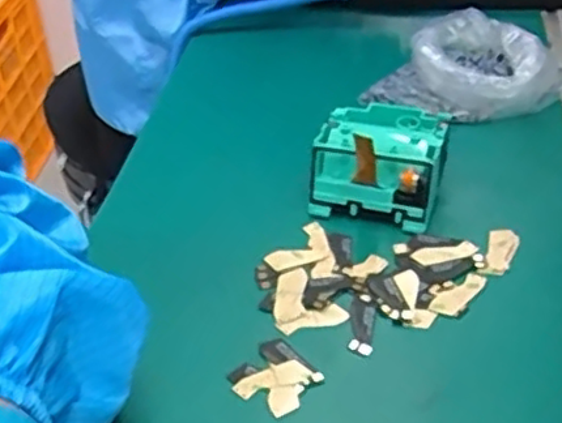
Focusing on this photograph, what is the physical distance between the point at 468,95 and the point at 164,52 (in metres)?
0.321

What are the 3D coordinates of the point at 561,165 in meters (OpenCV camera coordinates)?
(0.185, -0.031, 0.527)

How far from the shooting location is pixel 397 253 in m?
0.453

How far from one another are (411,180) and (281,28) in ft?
0.962

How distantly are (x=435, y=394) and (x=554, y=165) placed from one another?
21.7 centimetres

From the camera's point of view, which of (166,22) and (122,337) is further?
(166,22)

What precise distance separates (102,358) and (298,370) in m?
0.104

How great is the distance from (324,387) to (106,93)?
0.523 meters

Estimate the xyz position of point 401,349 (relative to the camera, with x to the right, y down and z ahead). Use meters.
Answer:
(0.061, 0.069, 0.401)

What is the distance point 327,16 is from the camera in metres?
0.705

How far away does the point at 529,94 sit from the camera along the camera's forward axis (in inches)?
21.88

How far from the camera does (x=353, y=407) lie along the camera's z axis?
0.374 meters

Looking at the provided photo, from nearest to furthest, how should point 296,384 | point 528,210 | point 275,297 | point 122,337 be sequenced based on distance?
point 122,337 → point 296,384 → point 275,297 → point 528,210

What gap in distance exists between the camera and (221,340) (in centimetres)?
41.0

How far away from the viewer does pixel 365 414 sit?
371mm

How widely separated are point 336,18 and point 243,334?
0.379 meters

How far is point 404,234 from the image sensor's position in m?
0.462

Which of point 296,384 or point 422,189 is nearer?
point 296,384

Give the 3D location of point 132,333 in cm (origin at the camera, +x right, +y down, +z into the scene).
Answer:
(-6.4, 5.2, 34.0)

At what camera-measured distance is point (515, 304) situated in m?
0.422

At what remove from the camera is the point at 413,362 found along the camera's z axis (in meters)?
0.396

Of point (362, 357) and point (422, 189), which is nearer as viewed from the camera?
point (362, 357)

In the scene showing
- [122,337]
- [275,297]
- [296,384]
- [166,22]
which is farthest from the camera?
[166,22]
